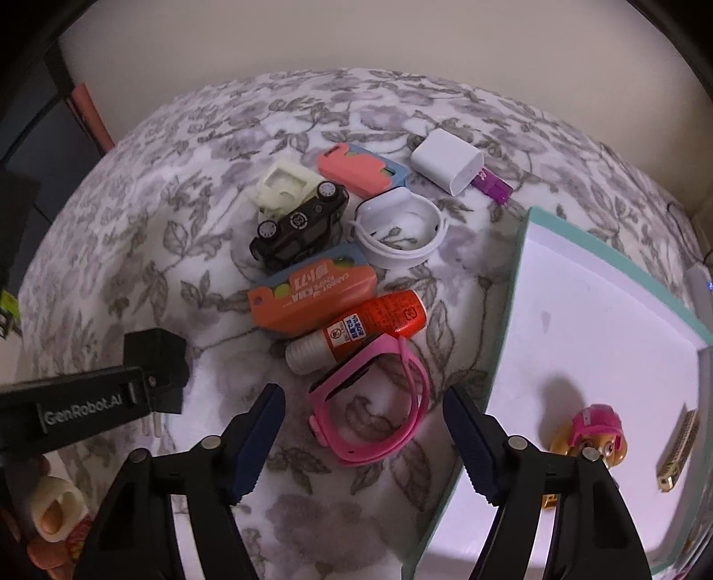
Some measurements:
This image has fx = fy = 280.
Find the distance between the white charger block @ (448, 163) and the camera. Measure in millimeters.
~172 mm
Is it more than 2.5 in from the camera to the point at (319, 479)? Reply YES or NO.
YES
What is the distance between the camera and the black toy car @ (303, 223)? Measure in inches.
~6.0 in
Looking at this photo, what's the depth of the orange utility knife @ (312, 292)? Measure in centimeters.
~14.1 cm
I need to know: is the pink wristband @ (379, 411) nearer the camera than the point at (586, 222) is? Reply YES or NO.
YES
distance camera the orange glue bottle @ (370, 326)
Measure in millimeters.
~135 mm
